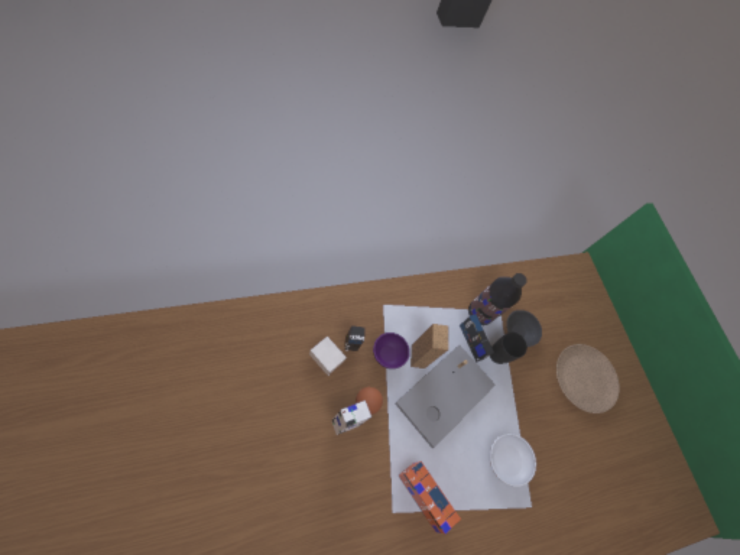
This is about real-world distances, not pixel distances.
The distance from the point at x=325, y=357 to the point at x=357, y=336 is 3.3in.
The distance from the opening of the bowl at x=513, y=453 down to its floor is 0.9in.
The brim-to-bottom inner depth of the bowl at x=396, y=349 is 1.2in.
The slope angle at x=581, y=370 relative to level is 0 deg.
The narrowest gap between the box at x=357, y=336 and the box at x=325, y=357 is 0.7in.
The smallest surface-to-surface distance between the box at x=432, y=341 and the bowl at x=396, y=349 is 0.5in.
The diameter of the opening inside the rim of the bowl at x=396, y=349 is 3.0in.
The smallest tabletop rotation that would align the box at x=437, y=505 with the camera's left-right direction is 54 deg.
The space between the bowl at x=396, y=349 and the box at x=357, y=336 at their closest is 1.2in.
